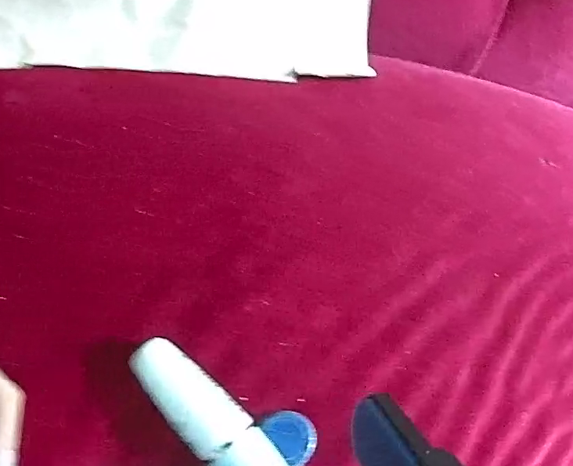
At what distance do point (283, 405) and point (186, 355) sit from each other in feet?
0.167

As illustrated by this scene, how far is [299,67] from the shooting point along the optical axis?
13.13 inches

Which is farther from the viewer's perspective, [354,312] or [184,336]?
[354,312]

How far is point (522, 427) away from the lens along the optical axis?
0.237 m

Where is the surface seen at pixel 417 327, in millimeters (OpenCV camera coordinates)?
(72, 49, 249)

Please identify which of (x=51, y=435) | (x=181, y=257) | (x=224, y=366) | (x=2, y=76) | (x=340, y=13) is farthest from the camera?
(x=340, y=13)

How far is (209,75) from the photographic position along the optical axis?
31.5 centimetres

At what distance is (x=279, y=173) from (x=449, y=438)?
0.175 metres

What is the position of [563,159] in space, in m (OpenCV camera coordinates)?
(0.249, -0.065, 0.371)

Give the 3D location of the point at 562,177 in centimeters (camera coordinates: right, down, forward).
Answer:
(23.6, -4.7, 35.5)

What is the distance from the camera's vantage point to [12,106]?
0.265 m

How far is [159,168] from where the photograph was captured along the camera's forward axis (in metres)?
0.263

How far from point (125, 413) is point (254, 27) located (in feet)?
0.889

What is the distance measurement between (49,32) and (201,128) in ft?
0.450

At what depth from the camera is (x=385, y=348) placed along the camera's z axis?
0.239m

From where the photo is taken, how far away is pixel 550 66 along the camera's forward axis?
0.415 metres

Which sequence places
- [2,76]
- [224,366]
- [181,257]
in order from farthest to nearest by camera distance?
[2,76] → [181,257] → [224,366]

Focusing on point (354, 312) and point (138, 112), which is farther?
point (138, 112)

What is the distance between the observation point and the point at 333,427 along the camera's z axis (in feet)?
0.696

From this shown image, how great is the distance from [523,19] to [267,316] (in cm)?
36.6

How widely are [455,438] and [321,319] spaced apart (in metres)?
0.097

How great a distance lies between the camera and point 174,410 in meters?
0.184

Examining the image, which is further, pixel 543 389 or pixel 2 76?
pixel 2 76
